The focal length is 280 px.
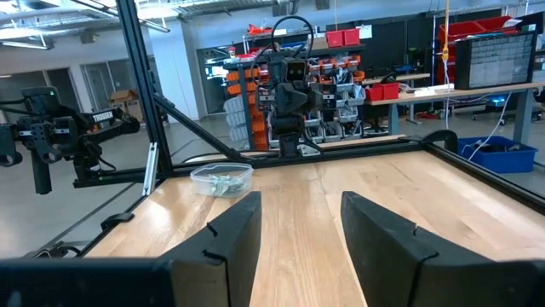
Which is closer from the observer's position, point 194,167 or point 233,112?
point 194,167

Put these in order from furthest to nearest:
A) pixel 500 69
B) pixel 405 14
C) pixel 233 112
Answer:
pixel 405 14 → pixel 233 112 → pixel 500 69

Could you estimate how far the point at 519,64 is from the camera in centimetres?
203.8

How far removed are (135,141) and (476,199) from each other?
467.3 centimetres

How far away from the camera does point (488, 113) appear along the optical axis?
3700mm

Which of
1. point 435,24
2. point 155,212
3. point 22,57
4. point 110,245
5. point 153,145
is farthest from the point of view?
point 22,57

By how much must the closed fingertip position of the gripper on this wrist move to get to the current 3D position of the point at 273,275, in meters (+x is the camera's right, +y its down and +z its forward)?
(-0.010, 0.135, 0.245)

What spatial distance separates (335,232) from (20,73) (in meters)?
6.64

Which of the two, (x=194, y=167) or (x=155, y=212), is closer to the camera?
(x=155, y=212)

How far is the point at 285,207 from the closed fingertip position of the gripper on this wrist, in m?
0.43

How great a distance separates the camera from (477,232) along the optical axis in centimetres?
38.2

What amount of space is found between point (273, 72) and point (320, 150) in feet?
0.84

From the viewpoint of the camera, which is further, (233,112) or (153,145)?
(233,112)

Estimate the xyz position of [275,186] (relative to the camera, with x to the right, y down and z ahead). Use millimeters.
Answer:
(4, 71, 637)

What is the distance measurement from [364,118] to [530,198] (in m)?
2.01

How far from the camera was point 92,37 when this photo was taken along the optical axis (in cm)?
487.8

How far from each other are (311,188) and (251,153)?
34.6 centimetres

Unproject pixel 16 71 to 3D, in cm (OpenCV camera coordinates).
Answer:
(-460.0, -150.3, 489.1)

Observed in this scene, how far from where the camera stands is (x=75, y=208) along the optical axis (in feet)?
9.29

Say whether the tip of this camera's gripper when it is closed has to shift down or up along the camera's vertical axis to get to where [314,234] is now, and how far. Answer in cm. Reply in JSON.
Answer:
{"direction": "down", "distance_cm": 10.5}

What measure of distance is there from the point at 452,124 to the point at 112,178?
3822mm

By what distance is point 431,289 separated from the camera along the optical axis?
54mm

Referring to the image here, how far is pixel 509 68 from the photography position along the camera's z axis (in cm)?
204.8

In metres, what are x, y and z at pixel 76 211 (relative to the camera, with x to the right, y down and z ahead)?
(-1.979, 0.566, 2.736)

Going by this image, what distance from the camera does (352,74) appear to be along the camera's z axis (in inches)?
84.90

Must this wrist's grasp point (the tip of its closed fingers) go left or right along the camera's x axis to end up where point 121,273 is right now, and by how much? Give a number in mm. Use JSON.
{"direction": "left", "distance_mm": 30}

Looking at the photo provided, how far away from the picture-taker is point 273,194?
591mm
